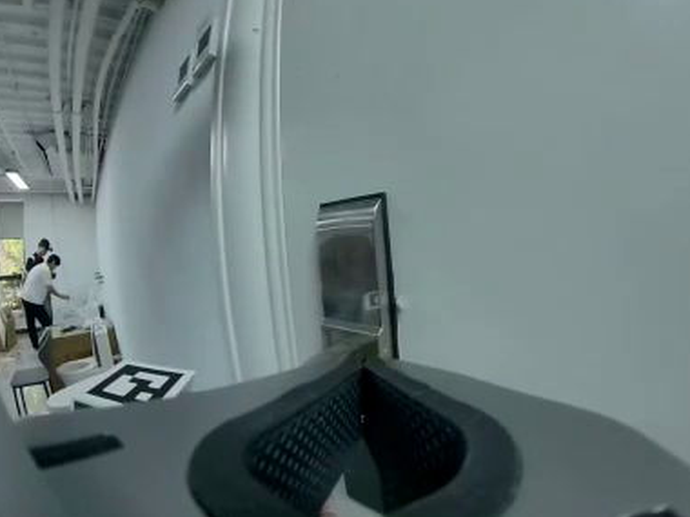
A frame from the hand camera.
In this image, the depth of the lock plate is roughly 214 millimetres.
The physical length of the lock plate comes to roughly 112 millimetres.
